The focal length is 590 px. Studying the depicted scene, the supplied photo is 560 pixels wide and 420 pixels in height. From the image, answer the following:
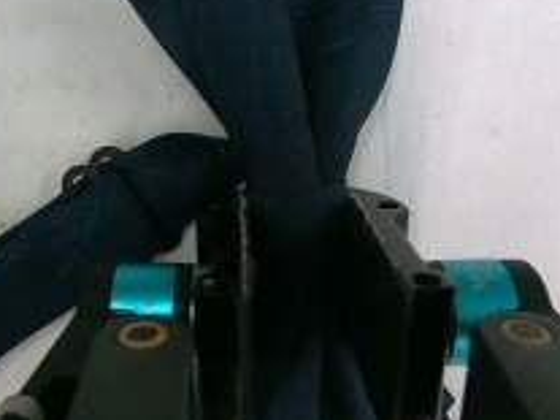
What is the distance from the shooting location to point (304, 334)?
0.288ft

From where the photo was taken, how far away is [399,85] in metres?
0.11

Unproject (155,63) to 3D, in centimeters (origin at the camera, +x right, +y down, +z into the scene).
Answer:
(-2.3, -2.7, 10.6)

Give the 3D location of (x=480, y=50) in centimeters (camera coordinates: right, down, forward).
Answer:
(3.8, -3.0, 11.6)

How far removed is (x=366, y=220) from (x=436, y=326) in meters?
0.02

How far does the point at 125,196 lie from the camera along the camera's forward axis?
0.09 m

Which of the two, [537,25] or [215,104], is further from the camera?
[537,25]

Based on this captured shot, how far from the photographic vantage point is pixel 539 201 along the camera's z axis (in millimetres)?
119

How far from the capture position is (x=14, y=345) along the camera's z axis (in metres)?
0.09

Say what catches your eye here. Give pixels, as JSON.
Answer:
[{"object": "navy bow tie", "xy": [298, 33]}]

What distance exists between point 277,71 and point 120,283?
0.04 m

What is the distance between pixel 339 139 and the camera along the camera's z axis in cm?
9.1

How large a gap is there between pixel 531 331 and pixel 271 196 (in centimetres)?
3.8

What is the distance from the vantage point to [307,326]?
88 millimetres

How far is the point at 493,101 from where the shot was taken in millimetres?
116

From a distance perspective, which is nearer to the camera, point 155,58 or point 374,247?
point 374,247

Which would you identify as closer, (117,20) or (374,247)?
(374,247)
